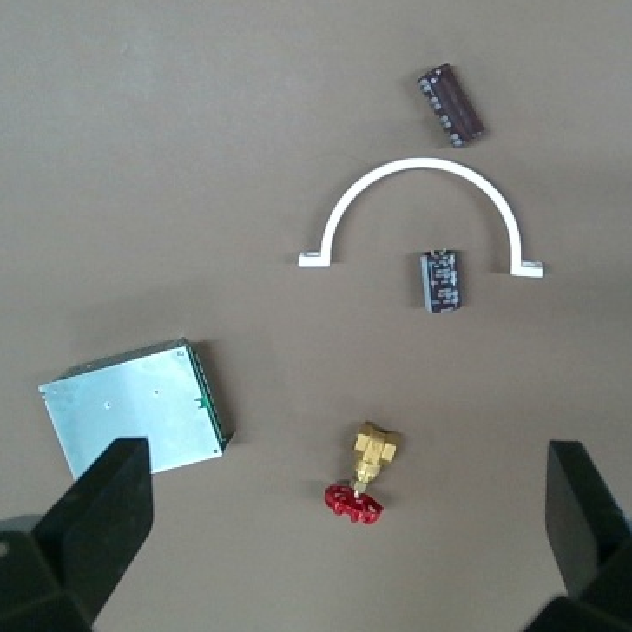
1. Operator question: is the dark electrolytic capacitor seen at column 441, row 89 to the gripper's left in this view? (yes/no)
No
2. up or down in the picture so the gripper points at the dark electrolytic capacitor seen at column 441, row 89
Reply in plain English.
Needs to go up.
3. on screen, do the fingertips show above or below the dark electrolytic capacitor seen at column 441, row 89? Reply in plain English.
In the picture, the fingertips are below the dark electrolytic capacitor seen at column 441, row 89.
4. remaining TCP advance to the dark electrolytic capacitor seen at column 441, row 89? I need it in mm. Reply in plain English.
373mm in the pointing direction.
